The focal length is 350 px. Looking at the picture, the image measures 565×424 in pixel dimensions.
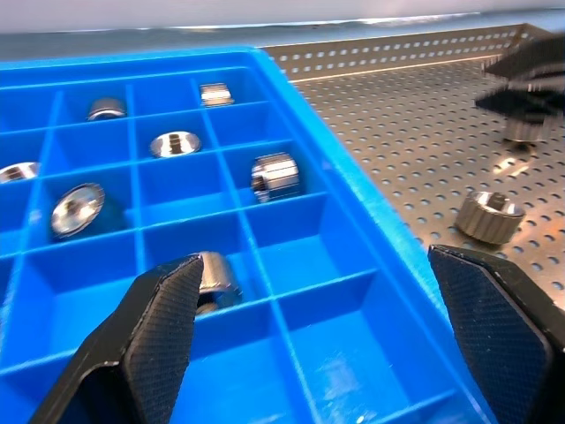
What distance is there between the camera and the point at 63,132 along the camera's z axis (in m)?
0.23

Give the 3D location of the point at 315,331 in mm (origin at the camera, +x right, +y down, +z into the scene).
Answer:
(17, 59, 173)

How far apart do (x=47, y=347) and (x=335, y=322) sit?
5.38 inches

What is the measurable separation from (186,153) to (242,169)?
3.9cm

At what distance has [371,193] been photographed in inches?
6.81

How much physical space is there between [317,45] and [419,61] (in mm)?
168

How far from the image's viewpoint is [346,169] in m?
0.19

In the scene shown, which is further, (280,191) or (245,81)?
(245,81)

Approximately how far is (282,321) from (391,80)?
40.7 centimetres

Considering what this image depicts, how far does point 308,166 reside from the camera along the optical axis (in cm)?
21.7

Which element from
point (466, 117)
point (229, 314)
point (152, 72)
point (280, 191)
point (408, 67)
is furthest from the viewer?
point (408, 67)

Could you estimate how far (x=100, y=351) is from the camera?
0.06 metres

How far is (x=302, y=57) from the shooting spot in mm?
429

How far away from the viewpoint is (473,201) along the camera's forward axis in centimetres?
24.0

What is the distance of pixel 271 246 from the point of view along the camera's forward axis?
0.21m

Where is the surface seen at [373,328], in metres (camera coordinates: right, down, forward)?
(0.045, 0.057, 0.172)

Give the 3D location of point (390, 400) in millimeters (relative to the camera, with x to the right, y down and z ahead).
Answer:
(47, 82, 151)

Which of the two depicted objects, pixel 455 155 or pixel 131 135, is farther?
pixel 455 155

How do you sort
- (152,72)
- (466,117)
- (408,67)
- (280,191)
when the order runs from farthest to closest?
(408,67)
(466,117)
(152,72)
(280,191)

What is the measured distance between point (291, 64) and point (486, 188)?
266mm

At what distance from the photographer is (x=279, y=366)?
15.6cm

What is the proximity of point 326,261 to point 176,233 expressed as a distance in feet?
0.29

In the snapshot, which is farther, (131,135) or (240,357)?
(131,135)
